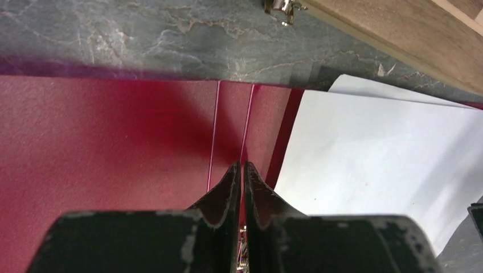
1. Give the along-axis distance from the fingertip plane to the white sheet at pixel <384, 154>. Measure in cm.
2.2 cm
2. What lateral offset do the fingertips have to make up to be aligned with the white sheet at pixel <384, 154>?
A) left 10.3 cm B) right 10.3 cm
B) right 10.3 cm
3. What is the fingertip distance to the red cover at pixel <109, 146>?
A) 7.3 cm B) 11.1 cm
A) 7.3 cm
